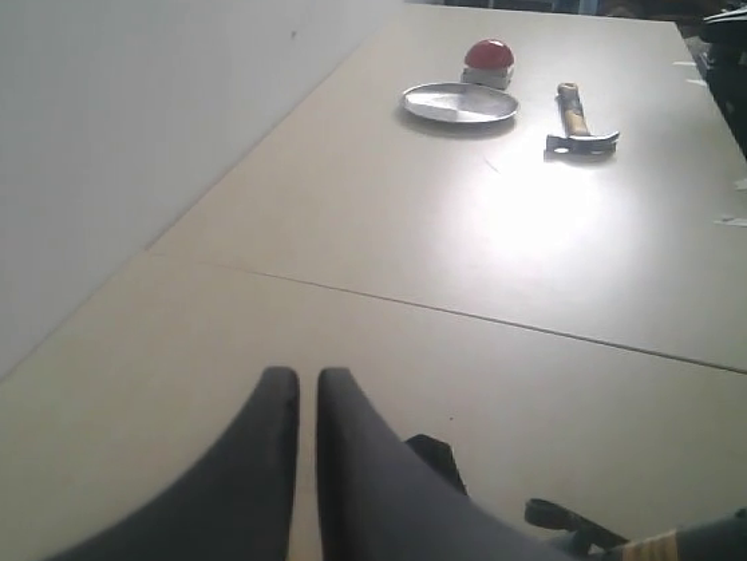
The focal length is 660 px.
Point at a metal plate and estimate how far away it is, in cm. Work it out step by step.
Pixel: (459, 103)
Edges: (402, 103), (517, 103)
Span in the image = 517 − 402 = 115 px
True span ≈ 18.3 cm
Distance from the camera = focal length × true span / span in the image = 660 × 18.3 / 115 = 105.0 cm
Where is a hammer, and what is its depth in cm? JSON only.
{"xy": [578, 141], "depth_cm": 91.5}
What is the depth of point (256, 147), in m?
0.948
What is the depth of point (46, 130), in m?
0.539
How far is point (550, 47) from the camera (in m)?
1.326
